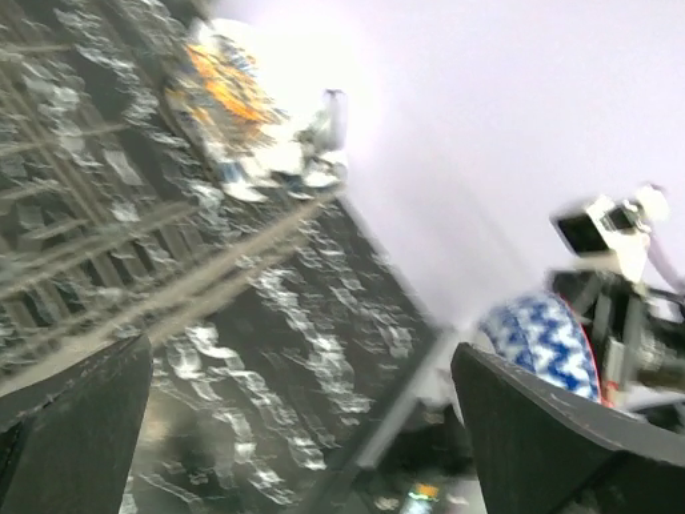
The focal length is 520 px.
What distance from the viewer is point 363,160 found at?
902 mm

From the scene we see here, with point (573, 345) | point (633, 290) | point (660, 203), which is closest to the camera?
point (573, 345)

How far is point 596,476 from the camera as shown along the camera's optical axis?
77mm

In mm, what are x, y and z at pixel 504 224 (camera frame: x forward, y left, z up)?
(832, -252, 50)

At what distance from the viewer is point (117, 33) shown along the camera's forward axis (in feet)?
2.275

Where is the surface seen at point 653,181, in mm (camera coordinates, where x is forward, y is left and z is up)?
(721, -415, 100)

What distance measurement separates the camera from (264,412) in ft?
1.861

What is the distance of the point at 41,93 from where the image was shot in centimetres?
56.2

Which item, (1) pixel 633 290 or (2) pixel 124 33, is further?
(2) pixel 124 33

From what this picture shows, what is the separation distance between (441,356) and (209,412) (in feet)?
1.514

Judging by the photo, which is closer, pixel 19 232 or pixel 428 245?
pixel 19 232

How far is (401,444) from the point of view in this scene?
66.5 cm

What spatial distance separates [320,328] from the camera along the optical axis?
2.289 ft

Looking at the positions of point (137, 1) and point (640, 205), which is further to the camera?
point (137, 1)

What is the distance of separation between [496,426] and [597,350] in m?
0.296

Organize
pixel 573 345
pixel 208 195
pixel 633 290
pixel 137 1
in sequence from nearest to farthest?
pixel 573 345 → pixel 633 290 → pixel 208 195 → pixel 137 1

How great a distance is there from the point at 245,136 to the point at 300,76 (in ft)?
0.818

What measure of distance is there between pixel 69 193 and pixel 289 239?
30.2 cm

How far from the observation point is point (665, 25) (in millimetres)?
657

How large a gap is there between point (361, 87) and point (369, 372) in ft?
1.494

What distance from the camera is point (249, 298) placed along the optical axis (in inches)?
24.92

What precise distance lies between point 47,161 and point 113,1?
32.2 centimetres

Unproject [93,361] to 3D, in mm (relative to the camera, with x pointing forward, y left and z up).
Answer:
(112, 56, -24)
